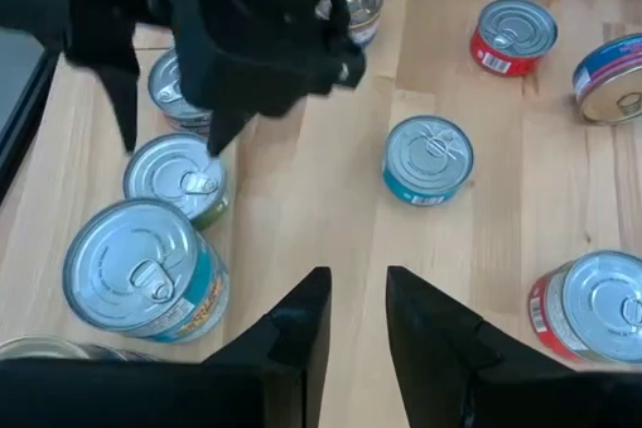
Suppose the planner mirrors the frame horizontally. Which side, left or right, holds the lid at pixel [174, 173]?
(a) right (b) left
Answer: (a) right
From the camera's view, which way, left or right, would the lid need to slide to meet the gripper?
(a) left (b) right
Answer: (b) right
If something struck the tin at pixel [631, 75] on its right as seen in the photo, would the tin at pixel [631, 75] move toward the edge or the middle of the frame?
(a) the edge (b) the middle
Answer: (b) the middle
